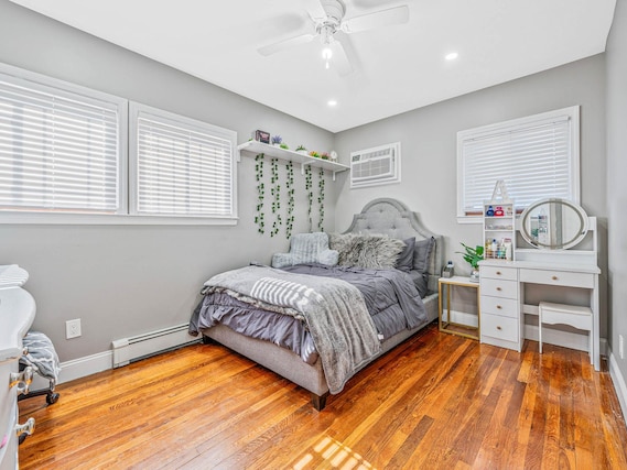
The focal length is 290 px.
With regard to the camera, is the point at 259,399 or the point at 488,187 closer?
the point at 259,399

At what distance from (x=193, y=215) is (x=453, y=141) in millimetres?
2942

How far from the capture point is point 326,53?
2092 mm

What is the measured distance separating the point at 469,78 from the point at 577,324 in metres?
2.41

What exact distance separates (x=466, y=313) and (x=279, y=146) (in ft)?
9.26

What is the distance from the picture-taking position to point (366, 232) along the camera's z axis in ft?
12.9

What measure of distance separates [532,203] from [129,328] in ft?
12.6

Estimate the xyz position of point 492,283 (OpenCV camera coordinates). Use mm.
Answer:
(1663, 451, 2702)

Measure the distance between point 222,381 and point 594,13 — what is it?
147 inches

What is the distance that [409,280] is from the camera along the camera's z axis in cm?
292

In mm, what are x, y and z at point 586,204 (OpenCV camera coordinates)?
(2441, -276, 2580)

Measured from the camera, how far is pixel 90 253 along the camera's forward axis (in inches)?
89.6

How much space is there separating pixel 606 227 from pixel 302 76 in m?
3.03

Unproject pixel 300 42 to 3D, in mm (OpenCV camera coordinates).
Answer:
(-92, -1363, 2070)

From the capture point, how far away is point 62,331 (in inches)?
84.9

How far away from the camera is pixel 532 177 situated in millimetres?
2849

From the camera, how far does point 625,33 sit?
172 cm

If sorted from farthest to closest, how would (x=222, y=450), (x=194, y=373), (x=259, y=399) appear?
(x=194, y=373) → (x=259, y=399) → (x=222, y=450)

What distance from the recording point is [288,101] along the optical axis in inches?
135

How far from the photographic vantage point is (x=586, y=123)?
8.44ft

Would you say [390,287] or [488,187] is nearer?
[390,287]

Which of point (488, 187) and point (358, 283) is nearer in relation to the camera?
point (358, 283)

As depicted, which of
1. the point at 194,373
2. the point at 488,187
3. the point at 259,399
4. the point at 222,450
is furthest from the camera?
the point at 488,187
